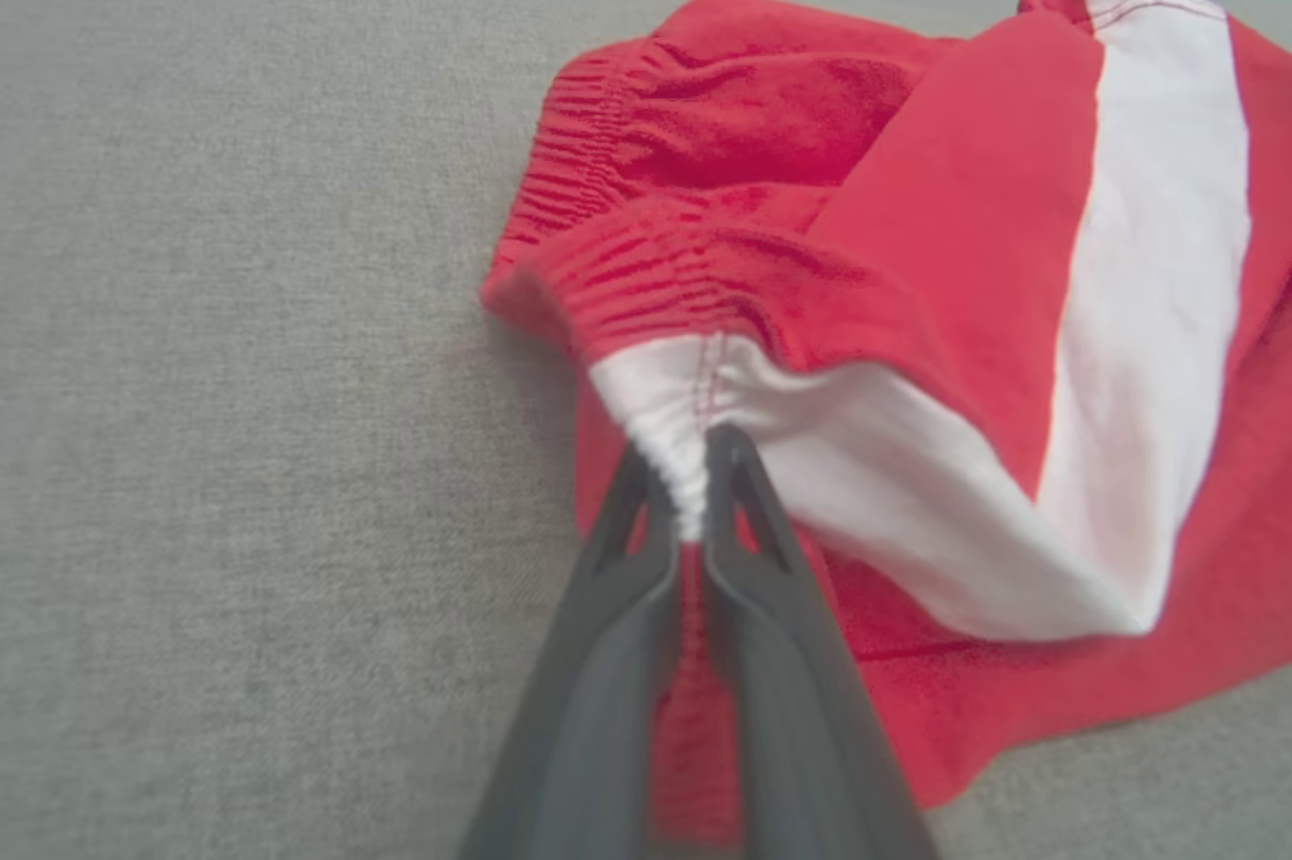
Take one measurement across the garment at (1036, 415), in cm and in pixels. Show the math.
Physical size ≈ 16.2 cm
Edge pixels: (863, 22), (1165, 708)
Apparent size = √((1165 − 863)² + (708 − 22)²) = 750 px
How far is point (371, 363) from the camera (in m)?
0.15
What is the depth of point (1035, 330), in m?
0.15
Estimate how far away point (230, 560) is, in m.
0.12
